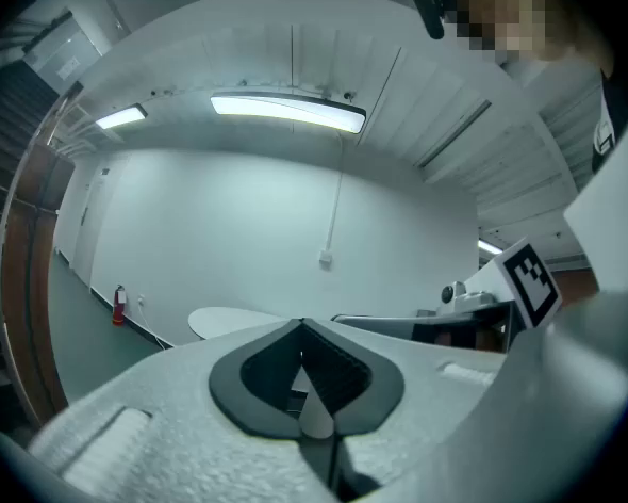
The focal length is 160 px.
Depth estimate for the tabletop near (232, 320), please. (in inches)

37.4 in

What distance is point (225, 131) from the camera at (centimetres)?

144.6 cm

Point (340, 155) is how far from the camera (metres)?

1.504 m

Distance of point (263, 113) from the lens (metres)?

0.946 m

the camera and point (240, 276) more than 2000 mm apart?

no

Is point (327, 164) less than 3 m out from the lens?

yes

